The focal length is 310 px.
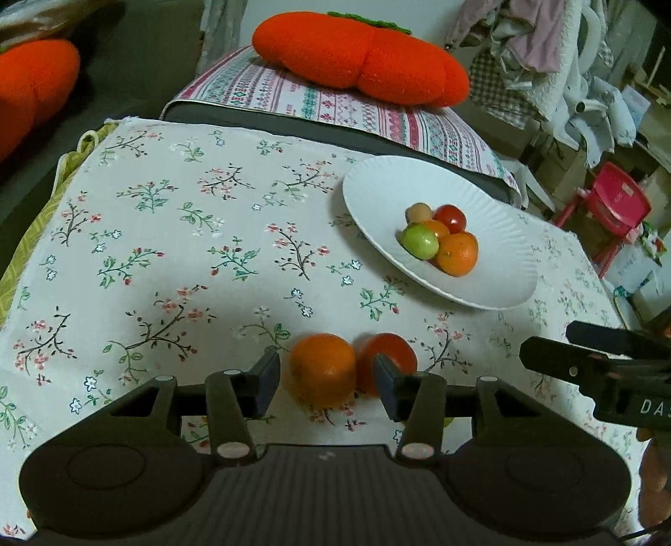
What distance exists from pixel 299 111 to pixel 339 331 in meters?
0.291

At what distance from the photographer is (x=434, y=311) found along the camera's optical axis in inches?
9.82

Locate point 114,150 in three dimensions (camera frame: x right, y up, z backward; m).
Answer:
(-0.217, 0.140, -0.243)

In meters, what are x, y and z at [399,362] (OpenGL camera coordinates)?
(0.044, -0.045, -0.179)

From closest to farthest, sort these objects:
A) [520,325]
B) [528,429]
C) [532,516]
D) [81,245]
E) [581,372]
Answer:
[532,516] < [528,429] < [581,372] < [81,245] < [520,325]

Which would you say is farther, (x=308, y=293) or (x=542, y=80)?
(x=542, y=80)

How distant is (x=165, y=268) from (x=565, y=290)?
0.474 meters

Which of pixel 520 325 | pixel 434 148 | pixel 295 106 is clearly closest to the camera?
pixel 520 325

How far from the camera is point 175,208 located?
0.245 m

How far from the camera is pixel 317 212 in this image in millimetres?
289

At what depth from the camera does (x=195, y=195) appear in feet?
0.856

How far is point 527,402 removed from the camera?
2.82 inches

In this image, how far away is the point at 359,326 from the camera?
0.730 feet

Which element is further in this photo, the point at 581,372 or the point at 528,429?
the point at 581,372

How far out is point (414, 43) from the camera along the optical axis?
341mm

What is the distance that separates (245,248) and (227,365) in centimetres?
9.8

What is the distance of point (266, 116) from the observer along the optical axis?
0.344m

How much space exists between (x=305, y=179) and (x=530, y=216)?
1.329 ft

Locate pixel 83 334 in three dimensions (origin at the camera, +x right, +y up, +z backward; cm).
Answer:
(-15.9, -3.1, -15.7)

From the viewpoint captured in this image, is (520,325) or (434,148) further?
(434,148)

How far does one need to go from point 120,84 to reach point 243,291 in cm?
40.8

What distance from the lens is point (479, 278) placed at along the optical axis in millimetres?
275

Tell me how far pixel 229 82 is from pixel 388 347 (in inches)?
15.27
